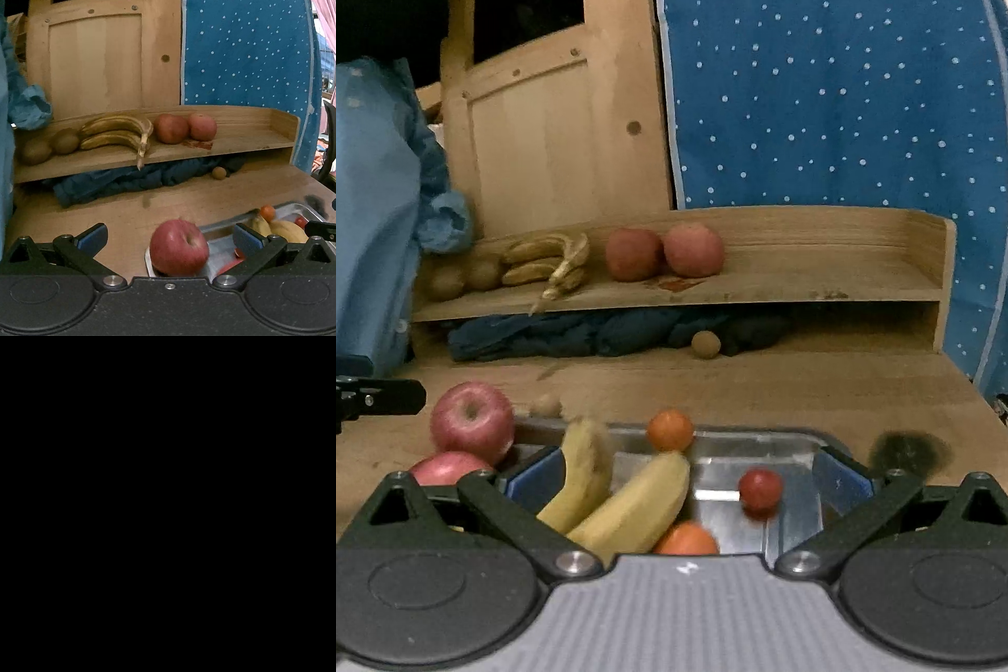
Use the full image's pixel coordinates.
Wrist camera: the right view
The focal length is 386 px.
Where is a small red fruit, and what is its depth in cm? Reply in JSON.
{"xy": [761, 489], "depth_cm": 20.3}
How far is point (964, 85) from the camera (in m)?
0.272
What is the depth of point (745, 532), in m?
0.197
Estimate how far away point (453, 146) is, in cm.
44.5
